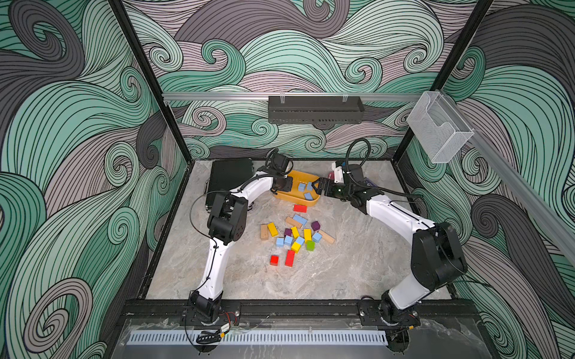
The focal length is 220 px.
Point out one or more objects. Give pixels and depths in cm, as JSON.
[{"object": "blue long block", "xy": [300, 219], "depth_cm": 98.0}, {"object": "blue cube", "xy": [317, 237], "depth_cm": 91.2}, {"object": "black hard case", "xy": [227, 176], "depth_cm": 107.9}, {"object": "purple cube", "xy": [315, 226], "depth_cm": 96.4}, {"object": "red cube", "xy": [274, 259], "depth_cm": 85.9}, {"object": "yellow small long block", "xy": [295, 232], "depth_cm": 94.0}]
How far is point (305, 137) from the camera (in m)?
1.18
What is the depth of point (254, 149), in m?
1.21
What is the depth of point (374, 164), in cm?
122.7
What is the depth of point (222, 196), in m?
0.60
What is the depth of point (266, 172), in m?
0.76
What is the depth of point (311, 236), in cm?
92.0
